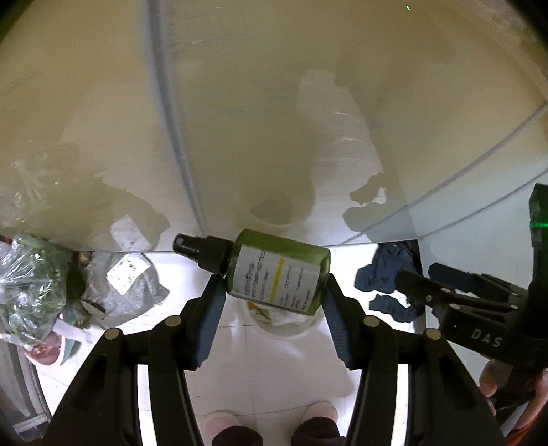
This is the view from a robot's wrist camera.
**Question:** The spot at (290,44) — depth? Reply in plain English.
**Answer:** Looks like 82 mm.

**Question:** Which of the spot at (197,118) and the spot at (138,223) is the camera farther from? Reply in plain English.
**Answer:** That would be the spot at (138,223).

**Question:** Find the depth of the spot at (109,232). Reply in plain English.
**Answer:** Estimated at 326 mm.

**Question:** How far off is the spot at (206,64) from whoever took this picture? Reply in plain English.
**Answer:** Close to 88 mm.

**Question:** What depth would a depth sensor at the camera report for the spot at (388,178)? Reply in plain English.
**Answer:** 231 mm from the camera.

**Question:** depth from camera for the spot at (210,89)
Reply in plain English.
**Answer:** It's 106 mm away.

